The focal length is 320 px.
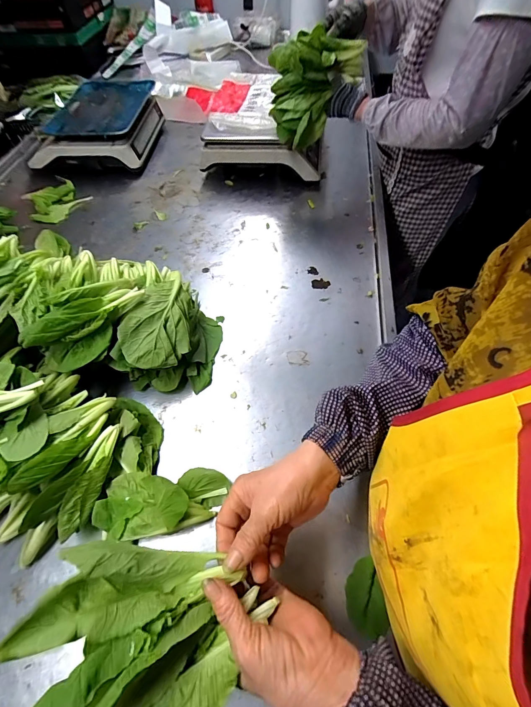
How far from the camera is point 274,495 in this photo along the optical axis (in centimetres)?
29.3

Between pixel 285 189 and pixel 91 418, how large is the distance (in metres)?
0.710

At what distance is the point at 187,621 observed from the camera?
26.3 cm

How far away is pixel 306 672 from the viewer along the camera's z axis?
0.237 m

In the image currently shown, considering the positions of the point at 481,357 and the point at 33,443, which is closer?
the point at 481,357

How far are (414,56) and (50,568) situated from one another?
103.7 centimetres

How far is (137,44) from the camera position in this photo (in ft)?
4.920

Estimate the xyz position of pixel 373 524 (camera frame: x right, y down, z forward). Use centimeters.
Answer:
(10.0, 15.8, 29.9)

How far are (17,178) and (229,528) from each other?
1.170 m

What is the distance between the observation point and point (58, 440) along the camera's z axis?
1.313 feet

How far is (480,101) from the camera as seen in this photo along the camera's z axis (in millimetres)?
550

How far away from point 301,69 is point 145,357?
24.88 inches

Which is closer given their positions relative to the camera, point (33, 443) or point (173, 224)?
point (33, 443)

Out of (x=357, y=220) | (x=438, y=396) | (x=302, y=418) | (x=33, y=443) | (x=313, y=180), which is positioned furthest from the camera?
(x=313, y=180)

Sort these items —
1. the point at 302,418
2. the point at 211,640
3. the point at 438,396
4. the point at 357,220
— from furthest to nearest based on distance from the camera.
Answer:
the point at 357,220 > the point at 302,418 > the point at 211,640 > the point at 438,396

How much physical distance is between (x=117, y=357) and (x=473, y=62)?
734mm

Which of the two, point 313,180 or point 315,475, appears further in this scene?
point 313,180

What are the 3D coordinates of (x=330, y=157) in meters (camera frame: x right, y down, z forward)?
(0.179, -0.540, 0.886)

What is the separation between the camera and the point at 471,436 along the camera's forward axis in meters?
0.198

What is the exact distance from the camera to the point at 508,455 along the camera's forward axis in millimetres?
174

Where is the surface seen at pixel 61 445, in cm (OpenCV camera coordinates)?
(-24.9, 11.2, 39.4)

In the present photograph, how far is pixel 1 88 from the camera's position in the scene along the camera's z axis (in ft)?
4.038

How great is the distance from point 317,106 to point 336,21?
0.549 ft
